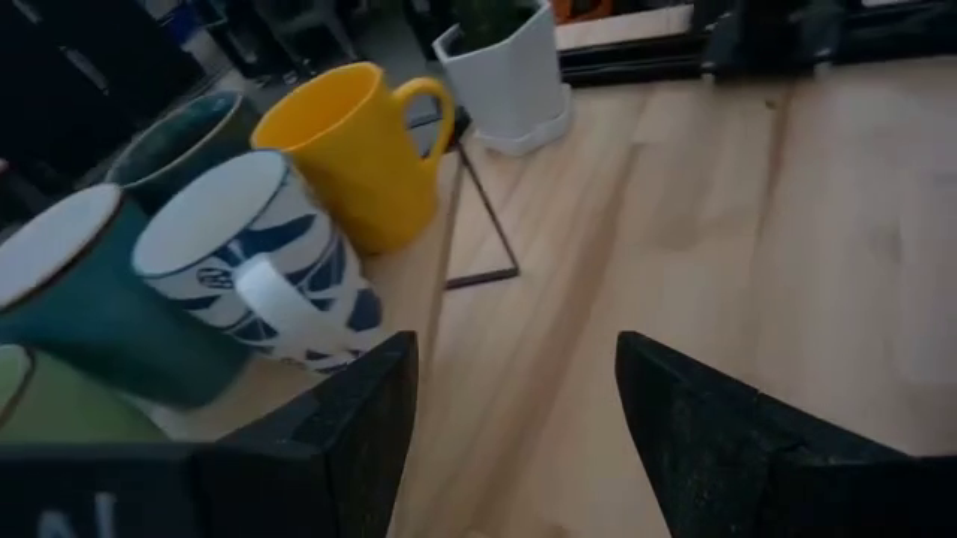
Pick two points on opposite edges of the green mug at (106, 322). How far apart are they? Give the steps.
Actual size ≈ 12.1 cm
Edge pixels: (30, 221), (167, 404)
Size in pixels = √((167 - 30)² + (404 - 221)²) = 229 px
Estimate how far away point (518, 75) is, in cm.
52.6
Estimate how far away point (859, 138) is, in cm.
42.9
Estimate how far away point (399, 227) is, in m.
0.316
